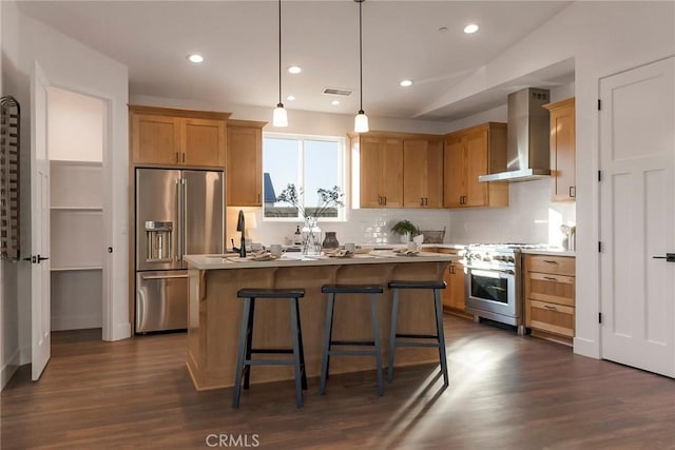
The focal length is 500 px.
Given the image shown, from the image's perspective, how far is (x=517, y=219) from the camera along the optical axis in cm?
634

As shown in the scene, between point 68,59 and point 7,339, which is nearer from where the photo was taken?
point 7,339

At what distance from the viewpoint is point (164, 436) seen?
2.70 meters

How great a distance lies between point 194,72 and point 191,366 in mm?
3244

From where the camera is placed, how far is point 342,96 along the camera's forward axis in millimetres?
6418

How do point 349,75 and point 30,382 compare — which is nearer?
point 30,382

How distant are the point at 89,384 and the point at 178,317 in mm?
1822

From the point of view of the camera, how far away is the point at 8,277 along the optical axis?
12.7 ft

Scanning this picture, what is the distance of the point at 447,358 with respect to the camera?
432cm

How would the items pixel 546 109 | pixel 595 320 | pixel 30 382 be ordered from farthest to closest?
pixel 546 109
pixel 595 320
pixel 30 382

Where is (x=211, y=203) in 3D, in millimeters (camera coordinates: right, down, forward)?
(-1415, -237, 5598)

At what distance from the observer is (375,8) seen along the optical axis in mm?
4402

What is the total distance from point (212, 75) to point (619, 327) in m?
4.75

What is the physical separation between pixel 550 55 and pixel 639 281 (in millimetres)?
2301

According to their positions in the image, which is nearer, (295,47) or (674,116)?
(674,116)

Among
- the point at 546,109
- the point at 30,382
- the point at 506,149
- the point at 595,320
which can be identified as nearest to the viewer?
the point at 30,382

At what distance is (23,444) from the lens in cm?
262

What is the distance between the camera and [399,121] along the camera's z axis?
296 inches

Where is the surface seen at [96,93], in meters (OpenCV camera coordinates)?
(-2.38, -1.30, 4.91)

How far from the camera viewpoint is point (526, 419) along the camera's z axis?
9.63 feet

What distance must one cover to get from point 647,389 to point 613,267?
1094 millimetres

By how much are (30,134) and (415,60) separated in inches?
150

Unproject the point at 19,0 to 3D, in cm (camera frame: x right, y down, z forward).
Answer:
(-250, -176, 391)
